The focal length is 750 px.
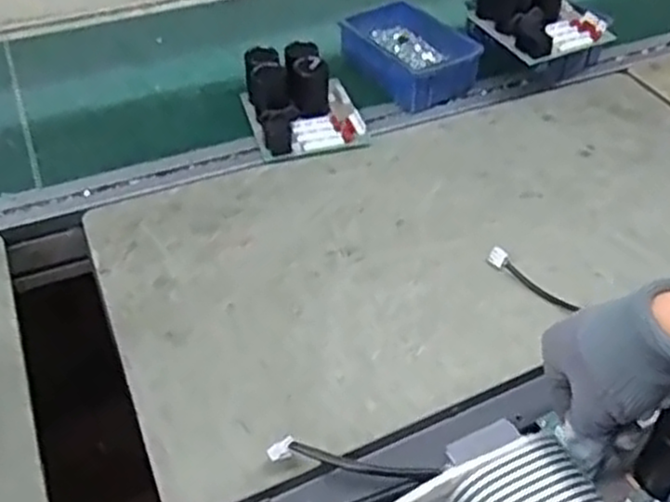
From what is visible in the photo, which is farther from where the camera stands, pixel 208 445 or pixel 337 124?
pixel 337 124

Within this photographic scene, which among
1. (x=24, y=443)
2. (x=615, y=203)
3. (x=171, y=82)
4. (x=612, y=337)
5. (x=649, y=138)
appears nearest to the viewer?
(x=612, y=337)

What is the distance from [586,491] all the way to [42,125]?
63.2 centimetres

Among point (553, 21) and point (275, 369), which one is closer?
point (275, 369)

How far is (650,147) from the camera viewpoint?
736 mm

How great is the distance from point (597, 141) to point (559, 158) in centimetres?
5.0

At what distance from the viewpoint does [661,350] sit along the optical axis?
0.36m

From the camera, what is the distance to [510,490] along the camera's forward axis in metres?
0.39

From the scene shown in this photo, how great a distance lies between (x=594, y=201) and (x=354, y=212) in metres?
0.22

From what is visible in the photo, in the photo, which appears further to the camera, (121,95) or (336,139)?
(121,95)

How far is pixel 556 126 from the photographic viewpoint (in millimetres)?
758

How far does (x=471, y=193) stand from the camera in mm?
688

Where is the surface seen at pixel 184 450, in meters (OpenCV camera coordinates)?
(-0.100, 0.133, 0.500)

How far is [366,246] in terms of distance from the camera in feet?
2.11

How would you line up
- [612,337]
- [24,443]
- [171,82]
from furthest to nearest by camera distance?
[171,82], [24,443], [612,337]

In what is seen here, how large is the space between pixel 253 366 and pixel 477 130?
35.4 cm

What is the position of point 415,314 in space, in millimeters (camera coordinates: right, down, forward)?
(63, 49, 584)

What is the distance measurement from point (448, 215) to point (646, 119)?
26.8cm

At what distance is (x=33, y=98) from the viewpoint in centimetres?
80.5

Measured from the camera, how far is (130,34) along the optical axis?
0.91m

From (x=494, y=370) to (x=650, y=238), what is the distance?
0.716 feet

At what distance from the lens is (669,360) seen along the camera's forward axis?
1.181 feet

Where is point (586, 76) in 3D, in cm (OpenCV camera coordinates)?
(28.2, -19.6, 83.4)
